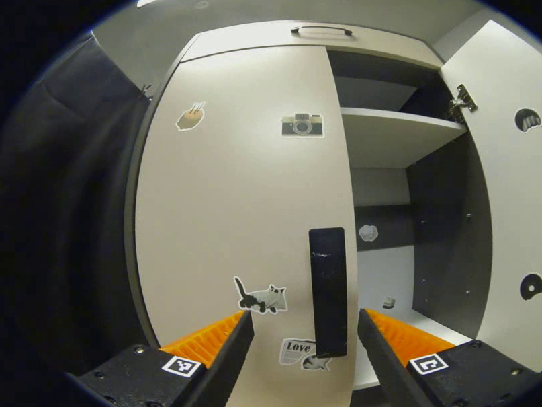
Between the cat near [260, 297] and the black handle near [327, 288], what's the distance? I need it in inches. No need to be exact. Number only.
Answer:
3
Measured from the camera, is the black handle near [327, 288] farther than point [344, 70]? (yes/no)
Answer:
No
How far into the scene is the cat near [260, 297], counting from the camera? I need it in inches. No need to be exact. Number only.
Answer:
8
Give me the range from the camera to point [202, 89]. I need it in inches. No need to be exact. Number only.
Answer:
10
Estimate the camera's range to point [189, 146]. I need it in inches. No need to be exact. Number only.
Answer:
9
